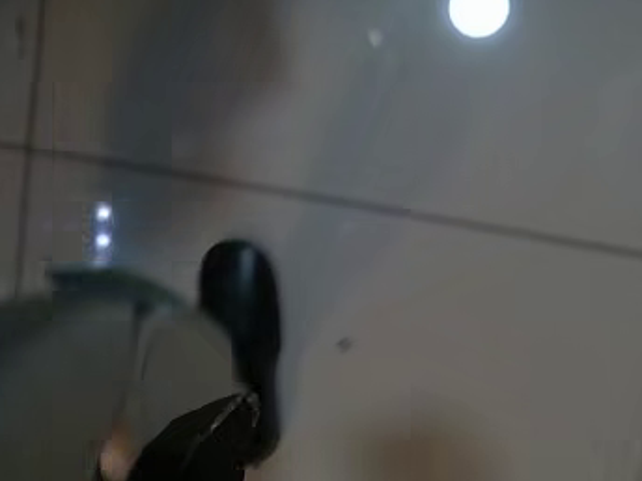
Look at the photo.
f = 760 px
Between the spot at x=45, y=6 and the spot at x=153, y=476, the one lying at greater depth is the spot at x=45, y=6.
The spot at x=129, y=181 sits 640 millimetres from the camera.
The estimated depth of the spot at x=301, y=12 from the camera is 614 millimetres.
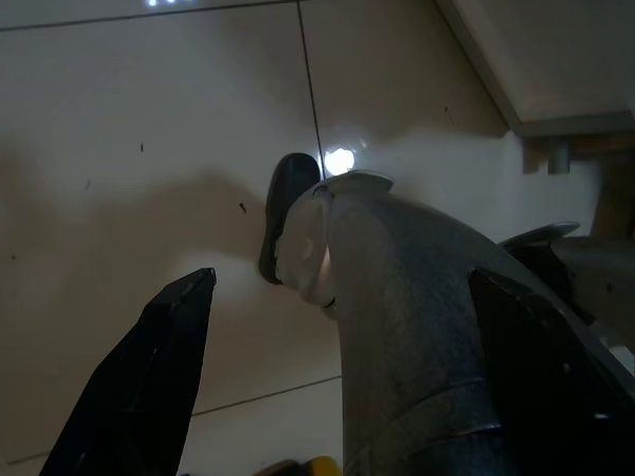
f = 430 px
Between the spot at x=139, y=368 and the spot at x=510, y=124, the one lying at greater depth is the spot at x=510, y=124.
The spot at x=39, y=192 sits 530 millimetres from the camera.
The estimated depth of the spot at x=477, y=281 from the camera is 101 millimetres.
